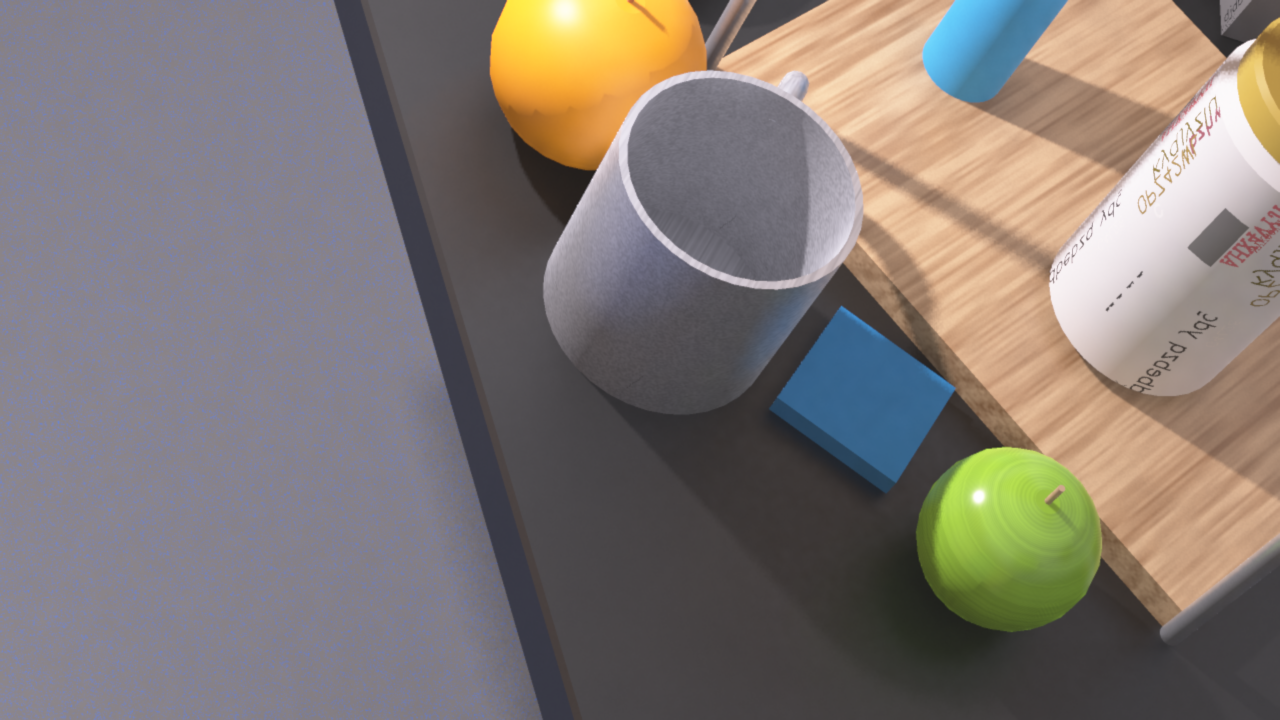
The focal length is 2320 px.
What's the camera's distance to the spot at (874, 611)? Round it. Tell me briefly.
Its depth is about 82 cm.
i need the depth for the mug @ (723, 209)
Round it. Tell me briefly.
Maybe 86 cm.
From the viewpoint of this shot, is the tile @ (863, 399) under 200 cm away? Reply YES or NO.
YES
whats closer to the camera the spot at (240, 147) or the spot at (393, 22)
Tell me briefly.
Closer: the spot at (393, 22)
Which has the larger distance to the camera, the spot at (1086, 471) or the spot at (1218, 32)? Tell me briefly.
It would be the spot at (1218, 32).
